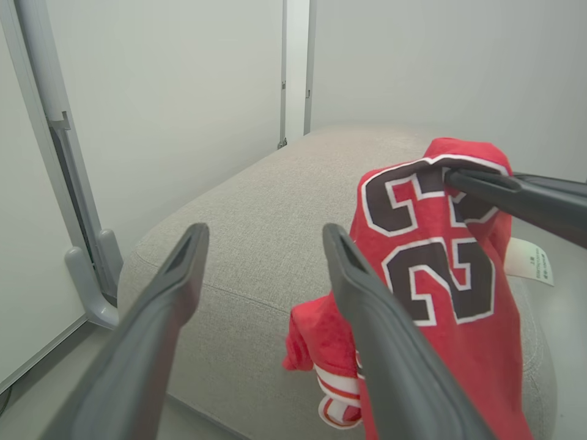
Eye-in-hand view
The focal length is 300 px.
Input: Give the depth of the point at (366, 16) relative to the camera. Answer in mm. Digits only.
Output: 1117
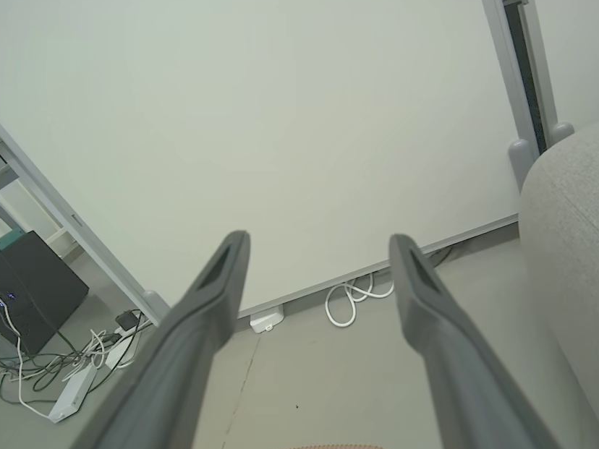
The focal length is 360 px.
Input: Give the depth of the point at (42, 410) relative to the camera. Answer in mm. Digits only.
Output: 1253
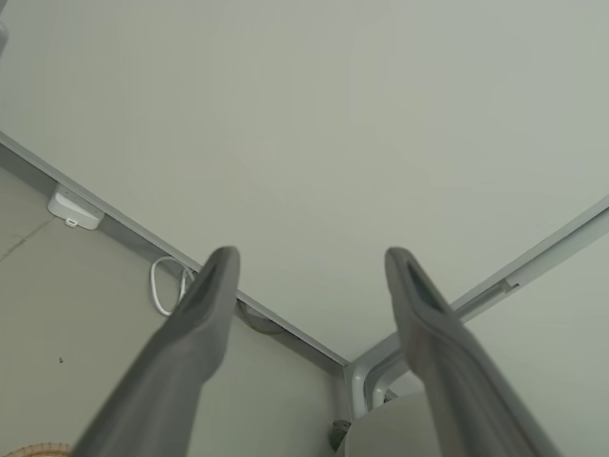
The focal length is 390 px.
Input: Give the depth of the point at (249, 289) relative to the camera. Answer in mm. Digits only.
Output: 850
